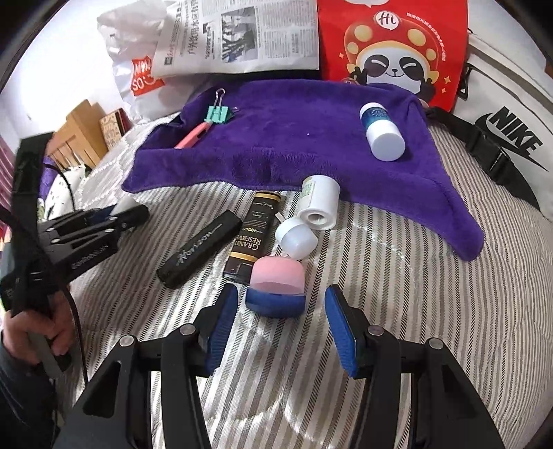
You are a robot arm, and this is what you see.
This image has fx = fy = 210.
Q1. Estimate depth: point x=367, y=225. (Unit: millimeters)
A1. about 156mm

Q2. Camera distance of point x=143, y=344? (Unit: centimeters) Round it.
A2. about 7cm

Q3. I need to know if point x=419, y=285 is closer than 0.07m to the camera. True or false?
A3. false

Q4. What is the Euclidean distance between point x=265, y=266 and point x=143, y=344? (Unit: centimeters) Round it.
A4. about 8cm

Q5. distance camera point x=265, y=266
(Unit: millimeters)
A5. about 129mm

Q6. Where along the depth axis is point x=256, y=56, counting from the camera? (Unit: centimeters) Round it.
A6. about 24cm

